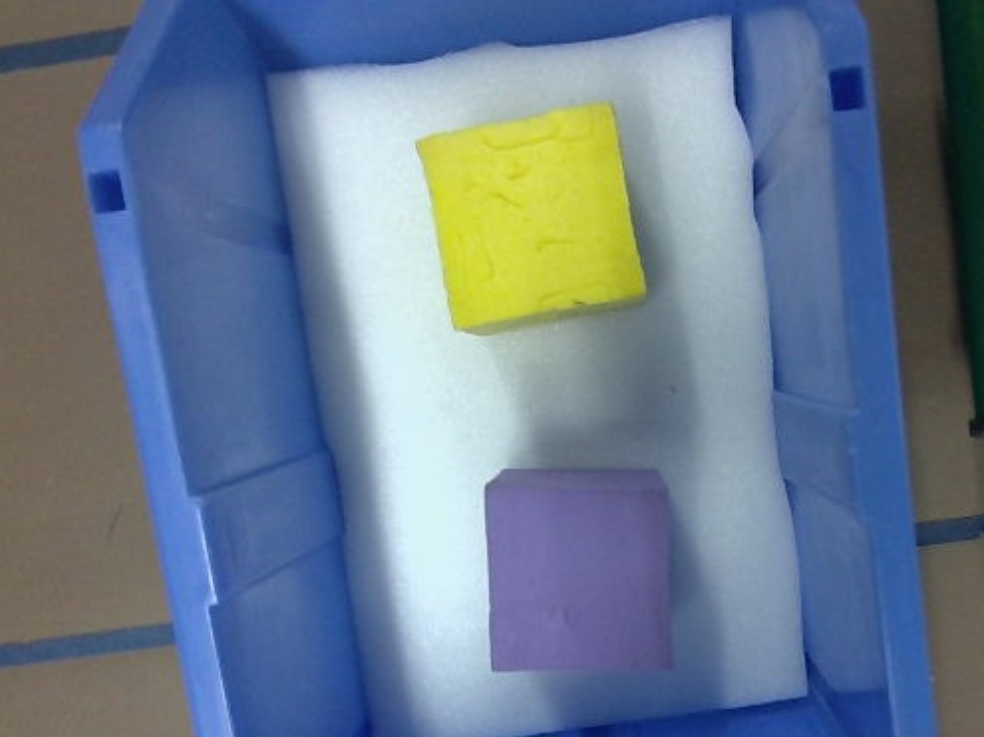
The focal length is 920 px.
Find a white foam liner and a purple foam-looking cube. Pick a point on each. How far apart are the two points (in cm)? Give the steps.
White foam liner: pixel (402, 440), depth ~ 34.6 cm
Purple foam-looking cube: pixel (581, 569), depth ~ 28.9 cm
Gap across the image ~ 8.1 cm
Depth gap = 34.6 - 28.9 = 5.7 cm
Straight-line distance = sqrt(gap across the image**2 + depth gap**2) = sqrt(8.1**2 + 5.7**2) = 9.9 cm
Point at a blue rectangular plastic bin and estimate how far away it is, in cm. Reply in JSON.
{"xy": [837, 598], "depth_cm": 29.1}
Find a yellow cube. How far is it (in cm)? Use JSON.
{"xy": [533, 211], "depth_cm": 27.7}
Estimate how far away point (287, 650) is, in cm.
29.3
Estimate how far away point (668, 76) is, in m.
0.329
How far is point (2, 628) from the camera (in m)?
0.392
